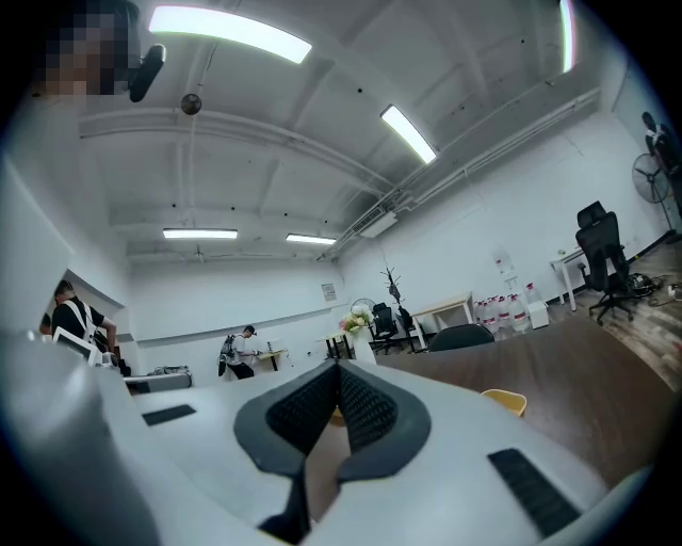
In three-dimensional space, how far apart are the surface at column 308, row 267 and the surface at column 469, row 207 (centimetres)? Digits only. 409.3
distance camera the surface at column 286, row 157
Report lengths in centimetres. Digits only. 182.7
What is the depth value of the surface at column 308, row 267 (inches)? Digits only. 179.1
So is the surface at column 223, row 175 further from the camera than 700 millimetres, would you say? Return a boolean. True
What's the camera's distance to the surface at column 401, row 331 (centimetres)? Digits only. 357.5
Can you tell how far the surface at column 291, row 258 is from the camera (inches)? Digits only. 168.7
